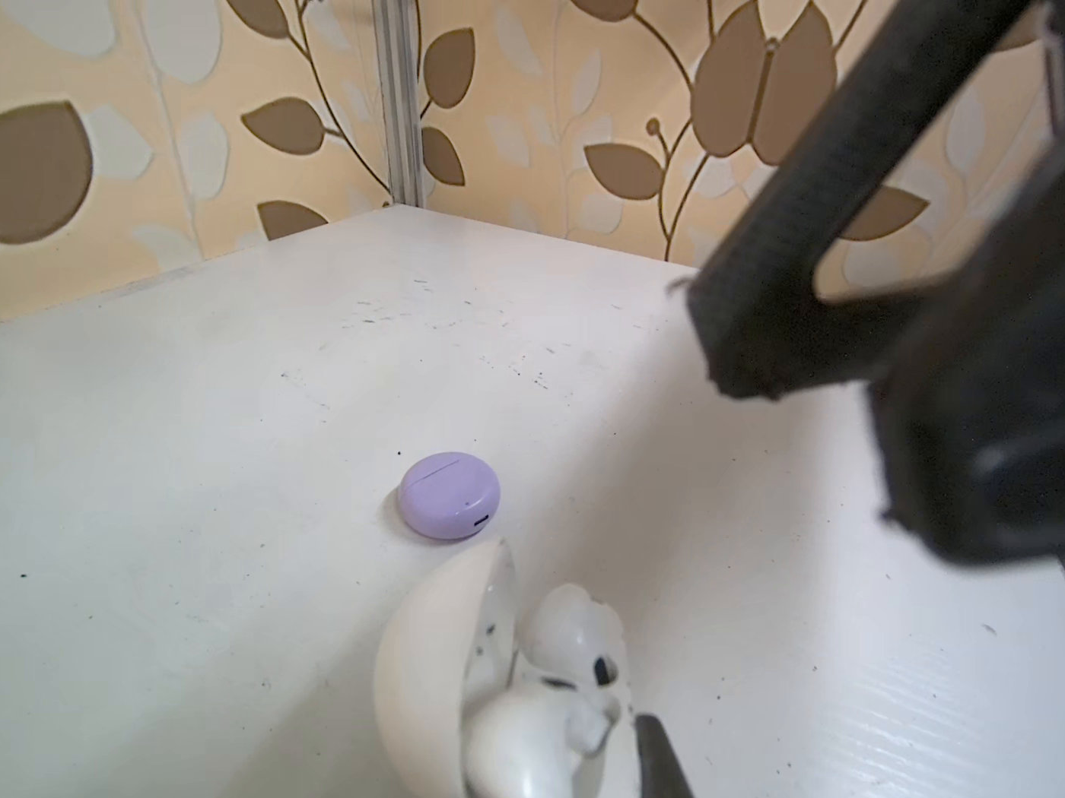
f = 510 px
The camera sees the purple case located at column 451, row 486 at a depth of 25.1 centimetres.
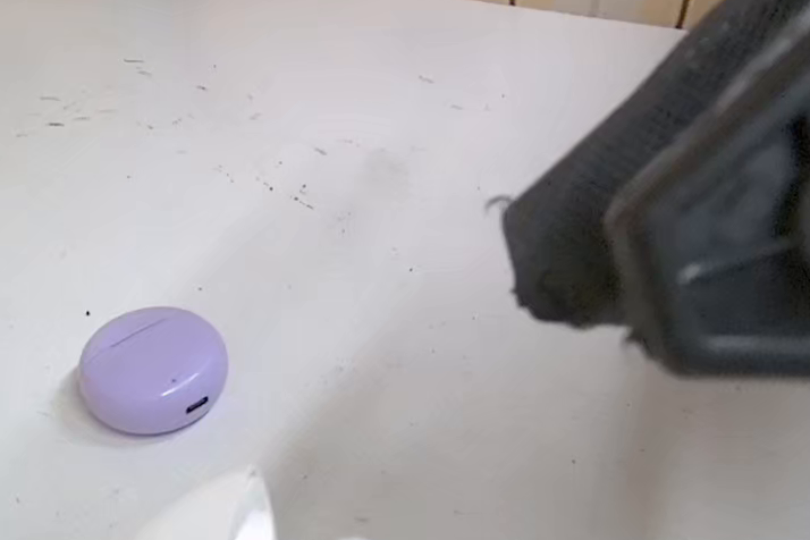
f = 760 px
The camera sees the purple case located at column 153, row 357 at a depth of 25.2 centimetres.
